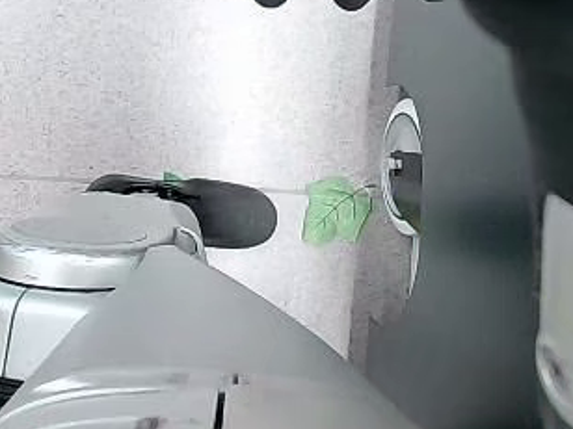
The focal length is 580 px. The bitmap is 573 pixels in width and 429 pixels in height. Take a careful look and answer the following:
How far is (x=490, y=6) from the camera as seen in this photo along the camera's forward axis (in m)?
0.058

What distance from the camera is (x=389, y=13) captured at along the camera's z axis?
25.00 inches

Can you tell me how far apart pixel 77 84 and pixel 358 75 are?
0.292 m

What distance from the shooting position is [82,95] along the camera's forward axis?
614 millimetres

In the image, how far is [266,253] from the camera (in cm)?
62.8

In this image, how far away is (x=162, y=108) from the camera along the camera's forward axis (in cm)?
61.8

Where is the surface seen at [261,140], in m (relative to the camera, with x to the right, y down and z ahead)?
(-0.026, -0.080, 0.625)

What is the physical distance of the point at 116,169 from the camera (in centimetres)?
61.4

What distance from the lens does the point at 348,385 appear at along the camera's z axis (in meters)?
0.139

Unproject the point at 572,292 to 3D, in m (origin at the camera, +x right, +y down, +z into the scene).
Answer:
(0.037, 0.010, 0.072)

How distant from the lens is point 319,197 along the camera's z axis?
2.067 feet

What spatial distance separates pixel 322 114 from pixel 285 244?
147 millimetres

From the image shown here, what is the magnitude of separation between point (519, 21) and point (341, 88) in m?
0.589

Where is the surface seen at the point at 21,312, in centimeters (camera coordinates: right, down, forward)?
(-10.6, 3.9, 25.4)

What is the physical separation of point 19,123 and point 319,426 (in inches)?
22.68

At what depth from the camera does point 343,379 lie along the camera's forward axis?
0.143 metres

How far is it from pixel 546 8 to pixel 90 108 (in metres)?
0.611
